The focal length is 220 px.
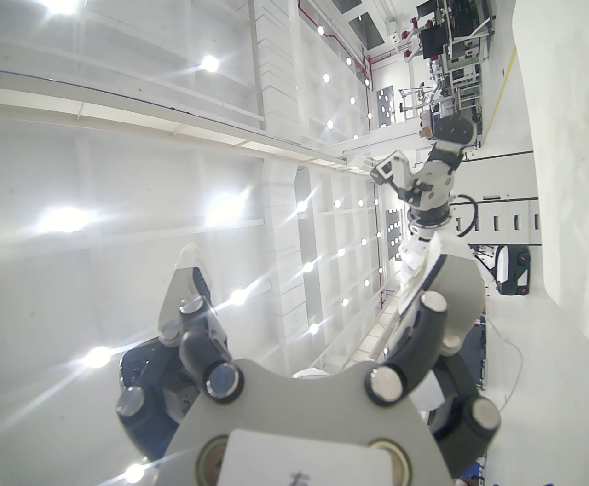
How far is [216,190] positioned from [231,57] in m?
2.238

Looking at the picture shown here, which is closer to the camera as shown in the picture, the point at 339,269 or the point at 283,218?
the point at 283,218

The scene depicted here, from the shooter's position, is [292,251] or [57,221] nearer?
[57,221]

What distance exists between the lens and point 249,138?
3227 millimetres

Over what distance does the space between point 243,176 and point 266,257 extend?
1483mm

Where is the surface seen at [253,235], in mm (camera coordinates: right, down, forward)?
(-685, 122, 3913)

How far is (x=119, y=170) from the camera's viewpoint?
8.472 feet

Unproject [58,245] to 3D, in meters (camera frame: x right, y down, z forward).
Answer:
(-2.410, 0.177, 2.103)

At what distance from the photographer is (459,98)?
4.894 meters

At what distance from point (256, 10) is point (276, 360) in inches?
247.06

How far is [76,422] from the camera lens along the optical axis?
80.42 inches

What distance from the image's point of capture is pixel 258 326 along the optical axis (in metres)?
3.943

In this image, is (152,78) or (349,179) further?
(349,179)

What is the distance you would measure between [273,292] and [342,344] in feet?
8.805

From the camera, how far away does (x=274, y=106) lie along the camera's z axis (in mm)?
3778

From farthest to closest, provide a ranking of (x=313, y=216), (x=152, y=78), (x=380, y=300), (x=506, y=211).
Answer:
(x=380, y=300)
(x=313, y=216)
(x=152, y=78)
(x=506, y=211)

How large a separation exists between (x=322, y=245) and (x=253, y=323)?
225.1 cm

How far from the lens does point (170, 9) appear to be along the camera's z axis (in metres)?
2.850

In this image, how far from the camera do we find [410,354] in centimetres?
6.9

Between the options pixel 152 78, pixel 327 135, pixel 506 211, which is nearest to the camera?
pixel 506 211

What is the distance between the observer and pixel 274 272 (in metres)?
4.013

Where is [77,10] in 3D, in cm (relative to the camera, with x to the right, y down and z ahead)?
(-233.6, -235.0, 203.1)

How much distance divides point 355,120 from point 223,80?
4.422 metres
